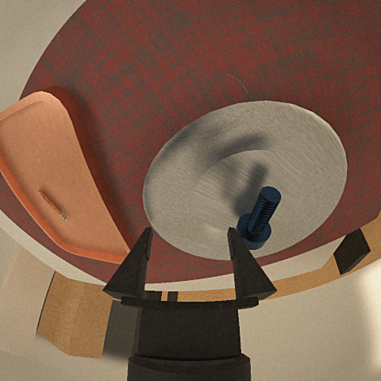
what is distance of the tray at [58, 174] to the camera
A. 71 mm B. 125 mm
B. 125 mm
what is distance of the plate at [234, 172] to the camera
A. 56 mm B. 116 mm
B. 116 mm
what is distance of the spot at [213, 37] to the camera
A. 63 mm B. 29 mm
A. 63 mm
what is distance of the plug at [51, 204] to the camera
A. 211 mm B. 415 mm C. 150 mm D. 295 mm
C. 150 mm
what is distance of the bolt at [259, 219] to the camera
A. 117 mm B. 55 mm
A. 117 mm
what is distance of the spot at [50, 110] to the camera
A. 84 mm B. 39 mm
A. 84 mm
